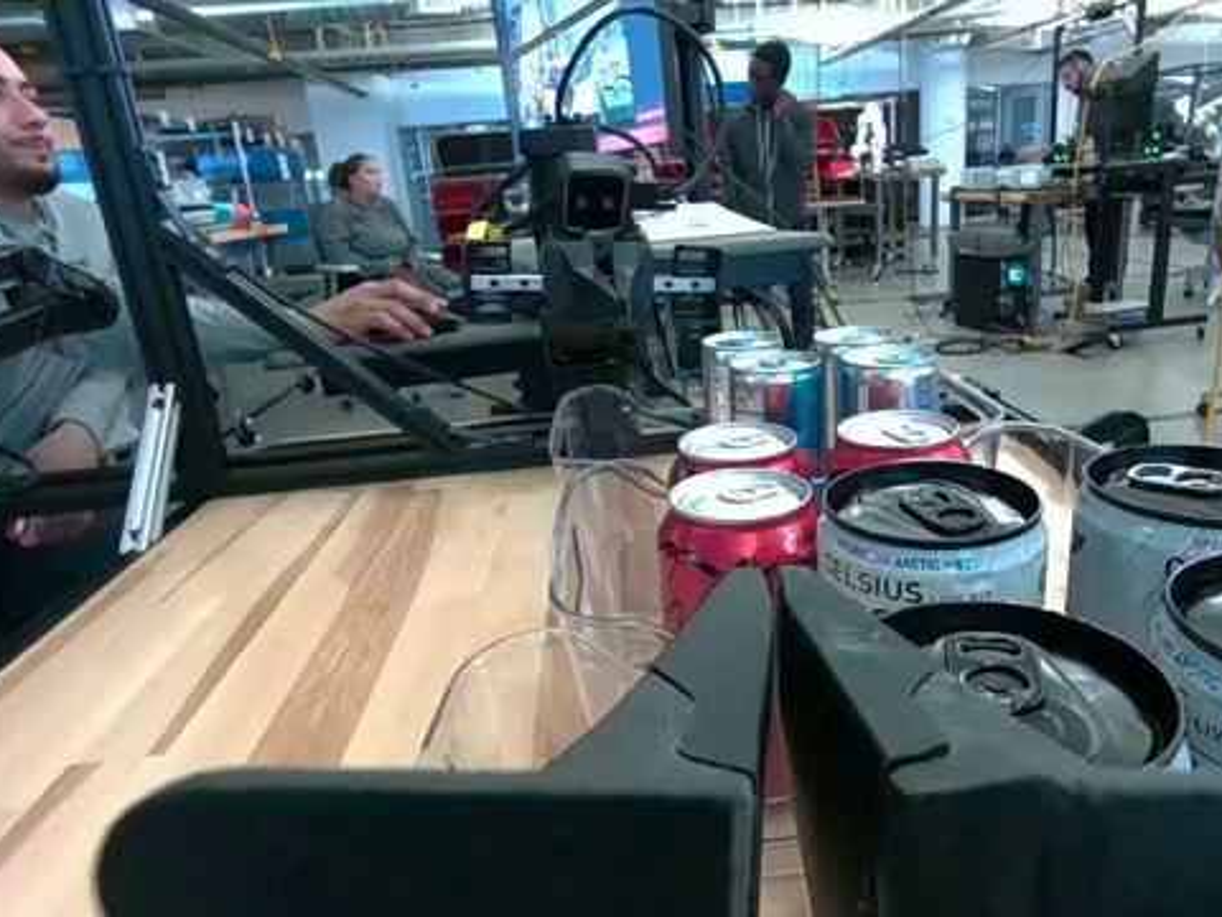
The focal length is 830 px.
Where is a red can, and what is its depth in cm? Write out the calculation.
Location: (882, 436)
Opposite edges: (835, 445), (959, 431)
Apparent size = √((959 - 835)² + (445 - 431)²) = 125 px
Real size ≈ 5.6 cm
Distance = focal length · real size / apparent size = 830 · 5.6 / 125 = 37.2 cm
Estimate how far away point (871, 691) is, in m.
0.071
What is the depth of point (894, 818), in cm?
6.0
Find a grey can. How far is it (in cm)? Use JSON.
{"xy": [1179, 505], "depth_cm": 20.8}
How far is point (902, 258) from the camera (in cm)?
572.7
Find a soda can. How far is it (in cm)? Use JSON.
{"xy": [716, 370], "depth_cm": 52.1}
